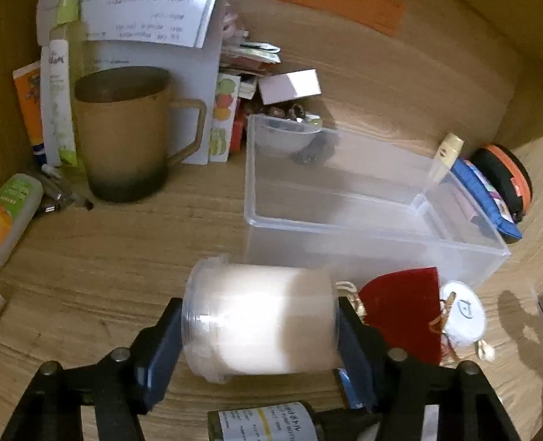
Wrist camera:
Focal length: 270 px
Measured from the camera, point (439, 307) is 16.1 centimetres away.
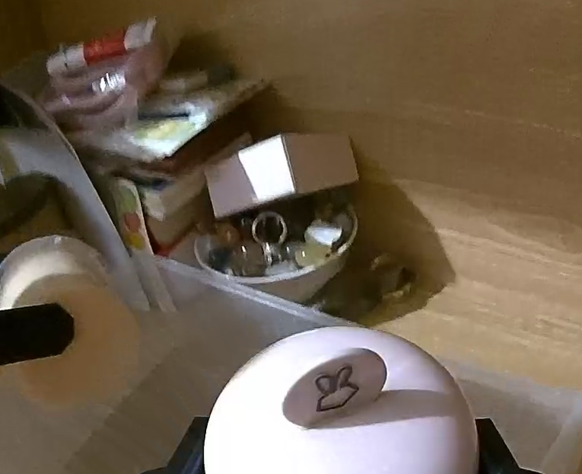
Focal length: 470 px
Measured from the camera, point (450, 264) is 31.5 centimetres away.
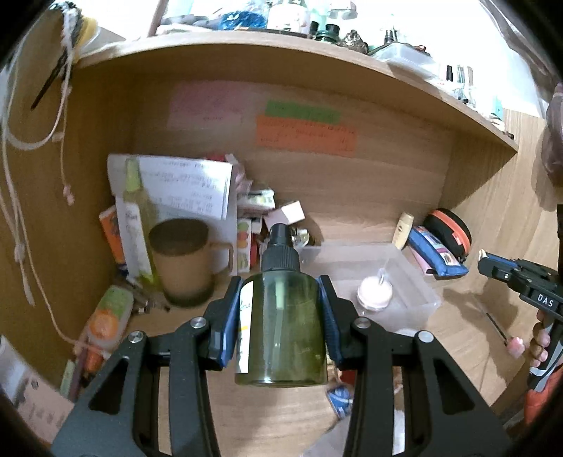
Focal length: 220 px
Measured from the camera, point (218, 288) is 34.7 centimetres away.
